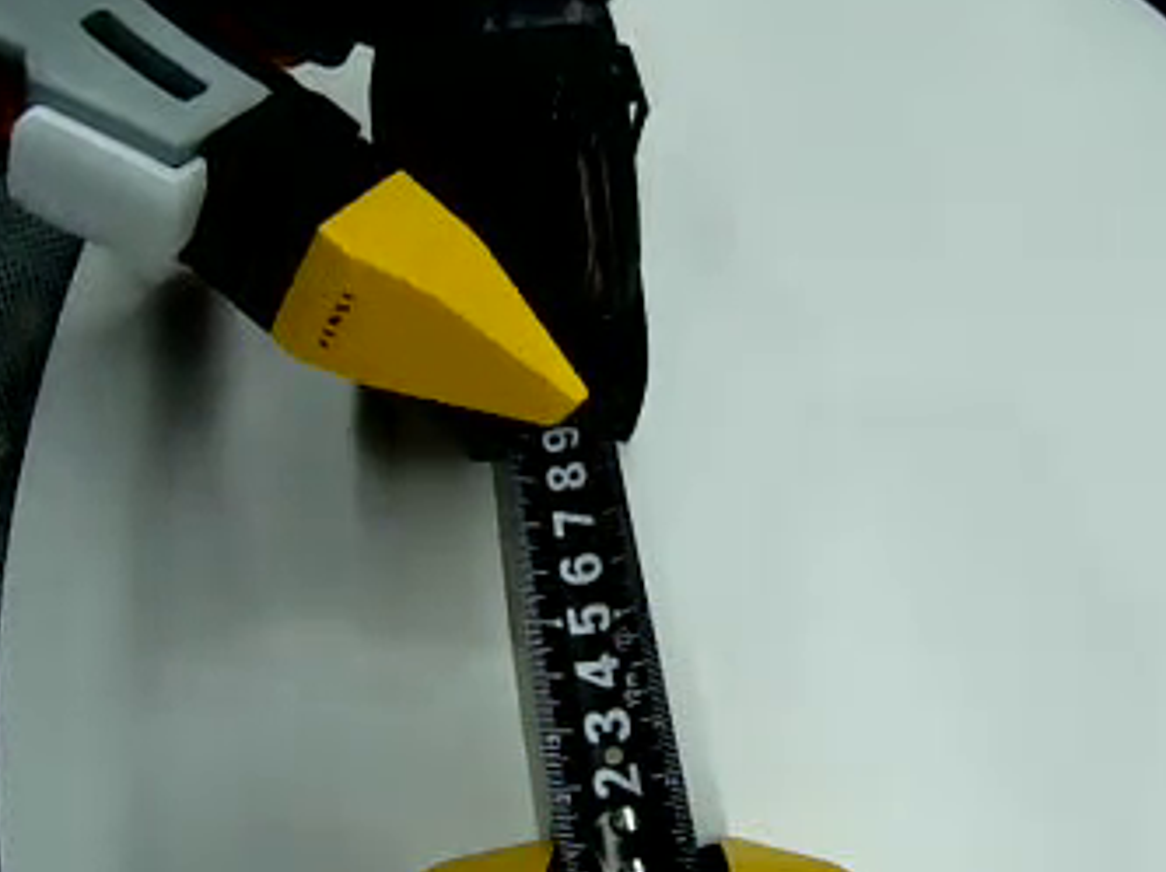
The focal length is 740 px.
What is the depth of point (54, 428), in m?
0.179
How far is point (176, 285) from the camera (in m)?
0.203
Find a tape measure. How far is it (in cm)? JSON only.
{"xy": [604, 740], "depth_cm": 11.3}
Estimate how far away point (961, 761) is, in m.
0.128
